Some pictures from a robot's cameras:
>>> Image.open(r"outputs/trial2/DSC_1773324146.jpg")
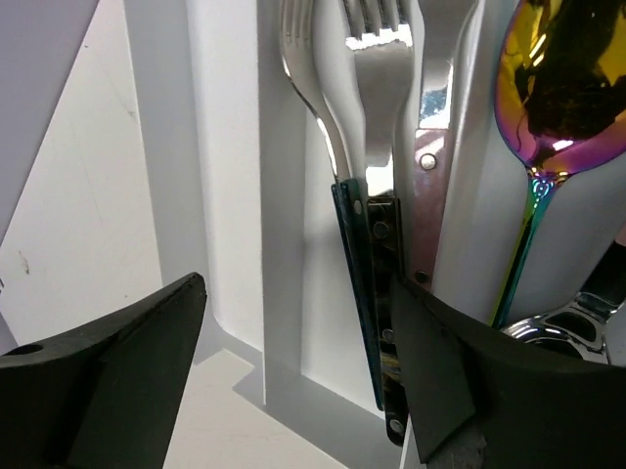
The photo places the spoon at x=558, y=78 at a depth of 98 millimeters.
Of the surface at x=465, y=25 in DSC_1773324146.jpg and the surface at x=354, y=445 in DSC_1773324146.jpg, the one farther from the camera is the surface at x=354, y=445 in DSC_1773324146.jpg.
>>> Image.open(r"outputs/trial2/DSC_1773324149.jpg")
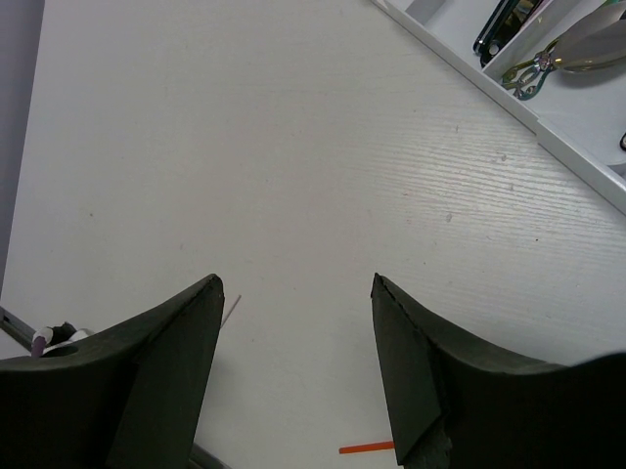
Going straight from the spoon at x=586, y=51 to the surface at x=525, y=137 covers 58 millimeters.
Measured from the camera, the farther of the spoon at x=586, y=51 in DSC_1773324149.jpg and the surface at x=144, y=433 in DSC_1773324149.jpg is the spoon at x=586, y=51 in DSC_1773324149.jpg.
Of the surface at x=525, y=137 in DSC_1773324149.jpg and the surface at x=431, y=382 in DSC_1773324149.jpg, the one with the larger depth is the surface at x=525, y=137 in DSC_1773324149.jpg.
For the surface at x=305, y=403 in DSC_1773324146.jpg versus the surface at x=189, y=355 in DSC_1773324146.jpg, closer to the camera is the surface at x=189, y=355 in DSC_1773324146.jpg.
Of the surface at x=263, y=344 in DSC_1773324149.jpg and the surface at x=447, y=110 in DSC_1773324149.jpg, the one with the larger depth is the surface at x=263, y=344 in DSC_1773324149.jpg.
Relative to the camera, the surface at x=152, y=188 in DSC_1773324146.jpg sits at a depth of 208 millimeters.
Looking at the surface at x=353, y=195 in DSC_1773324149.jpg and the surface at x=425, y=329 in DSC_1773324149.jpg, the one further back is the surface at x=353, y=195 in DSC_1773324149.jpg.
